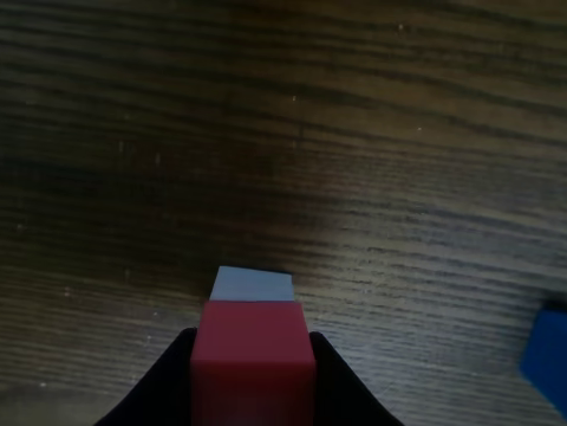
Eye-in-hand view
viewer distance to the red cube at (247, 347) (cm): 8.1
the red cube at (247, 347) distance from pixel (364, 253) (cm): 6.9
3D distance between pixel (343, 192) and the pale grey block at (254, 284) (cm): 4.3
pixel (343, 192) depth (cm): 13.3
sensor-to-pale grey block at (254, 284) distance (cm): 12.2
less depth (pixel (202, 72) vs pixel (30, 376)): pixel (202, 72)
camera range to pixel (364, 253) (cm): 13.8
viewer distance to pixel (170, 155) (cm): 12.7
